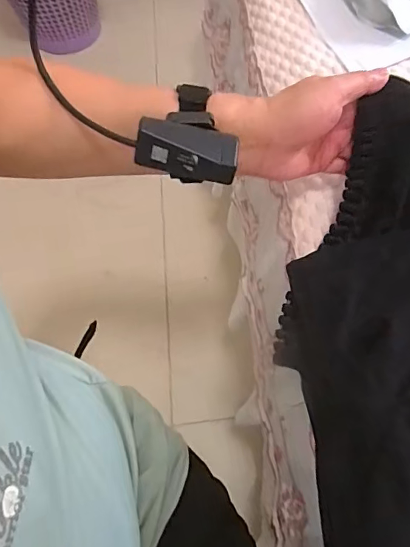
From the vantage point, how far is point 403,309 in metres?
0.39

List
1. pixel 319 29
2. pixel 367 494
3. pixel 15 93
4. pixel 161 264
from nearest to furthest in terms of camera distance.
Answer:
pixel 15 93 → pixel 367 494 → pixel 319 29 → pixel 161 264

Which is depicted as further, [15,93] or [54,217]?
[54,217]

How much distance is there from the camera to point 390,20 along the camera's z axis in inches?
19.53

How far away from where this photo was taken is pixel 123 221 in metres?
1.08

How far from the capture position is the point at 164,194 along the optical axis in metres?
1.07

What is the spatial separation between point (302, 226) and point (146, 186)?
68.8 cm

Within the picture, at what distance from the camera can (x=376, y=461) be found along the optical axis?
0.36 metres

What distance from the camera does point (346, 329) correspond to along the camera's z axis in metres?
0.40

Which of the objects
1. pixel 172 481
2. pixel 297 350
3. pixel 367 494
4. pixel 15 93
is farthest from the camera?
pixel 172 481

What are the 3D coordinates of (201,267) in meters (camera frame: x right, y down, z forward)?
(-0.005, -0.014, 1.009)

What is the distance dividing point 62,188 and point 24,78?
78.2 centimetres

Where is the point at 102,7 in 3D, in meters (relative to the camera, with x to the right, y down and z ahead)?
(-0.293, -0.763, 1.316)

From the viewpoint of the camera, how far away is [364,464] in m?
0.36

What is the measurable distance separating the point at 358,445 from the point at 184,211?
762mm

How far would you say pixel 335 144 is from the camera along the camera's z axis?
39.8 cm

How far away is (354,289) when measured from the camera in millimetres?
399

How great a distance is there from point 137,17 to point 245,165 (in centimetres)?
121.1

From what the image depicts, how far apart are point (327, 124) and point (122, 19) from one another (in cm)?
123.2

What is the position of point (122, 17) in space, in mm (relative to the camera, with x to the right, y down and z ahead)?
(-243, -751, 1345)

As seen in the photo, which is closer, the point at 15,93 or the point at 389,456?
the point at 15,93

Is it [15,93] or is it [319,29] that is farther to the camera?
[319,29]

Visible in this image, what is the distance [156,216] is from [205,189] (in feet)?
0.42
